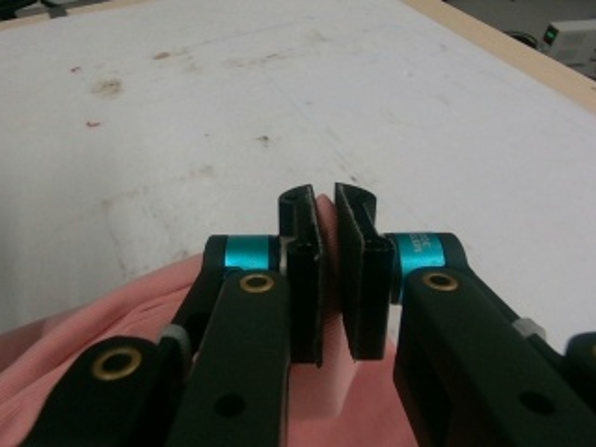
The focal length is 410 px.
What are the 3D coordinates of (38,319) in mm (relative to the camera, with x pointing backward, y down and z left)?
(-199, 49, 132)

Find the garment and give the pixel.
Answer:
(21, 384)

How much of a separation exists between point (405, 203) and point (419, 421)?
19.7cm

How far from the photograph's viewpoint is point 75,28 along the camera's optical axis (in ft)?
1.398

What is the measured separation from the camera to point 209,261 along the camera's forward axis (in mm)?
86

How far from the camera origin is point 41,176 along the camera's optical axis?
27.1 centimetres

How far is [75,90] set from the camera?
0.344 m

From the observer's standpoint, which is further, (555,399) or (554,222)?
(554,222)

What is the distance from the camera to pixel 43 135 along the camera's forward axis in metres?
0.301

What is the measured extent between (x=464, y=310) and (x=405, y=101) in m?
0.297

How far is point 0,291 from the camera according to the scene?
0.210m

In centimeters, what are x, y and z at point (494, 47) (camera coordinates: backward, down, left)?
(-39.9, -17.2, -19.1)

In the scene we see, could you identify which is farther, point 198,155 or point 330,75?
point 330,75

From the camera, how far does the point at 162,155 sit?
286 mm

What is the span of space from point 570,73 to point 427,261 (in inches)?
15.30

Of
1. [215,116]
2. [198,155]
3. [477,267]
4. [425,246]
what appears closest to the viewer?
[425,246]

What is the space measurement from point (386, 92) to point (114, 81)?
23.9 cm

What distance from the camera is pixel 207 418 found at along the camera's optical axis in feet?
0.150
